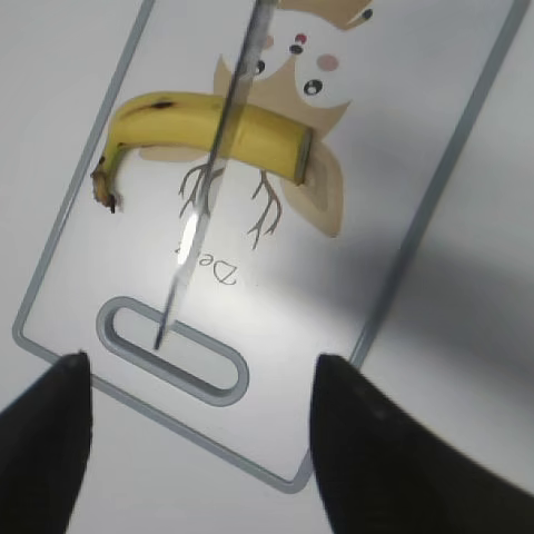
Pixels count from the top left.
* **end effector approach offset of the banana:** 21.6 centimetres
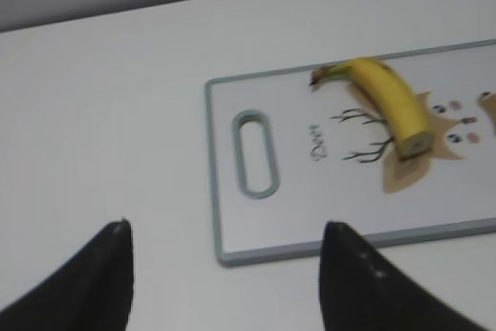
* **end effector approach offset of the banana:** 35.0 centimetres
